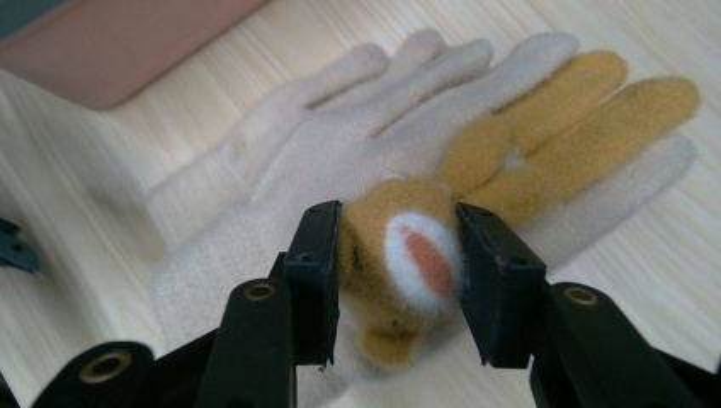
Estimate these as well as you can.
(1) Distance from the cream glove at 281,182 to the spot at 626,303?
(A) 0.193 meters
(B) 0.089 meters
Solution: A
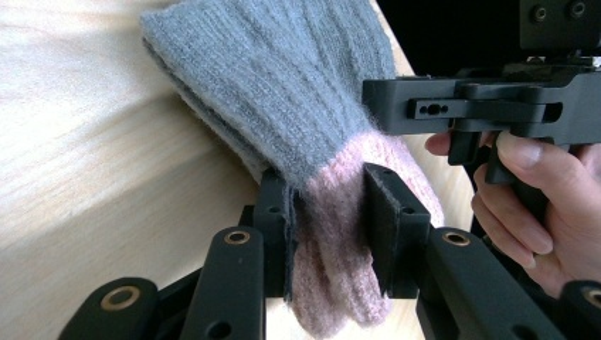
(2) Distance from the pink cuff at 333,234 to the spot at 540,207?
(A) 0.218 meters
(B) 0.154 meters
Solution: B
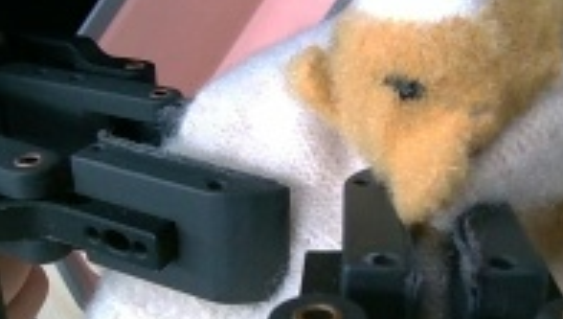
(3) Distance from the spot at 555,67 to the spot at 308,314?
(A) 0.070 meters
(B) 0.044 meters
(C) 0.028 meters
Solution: B
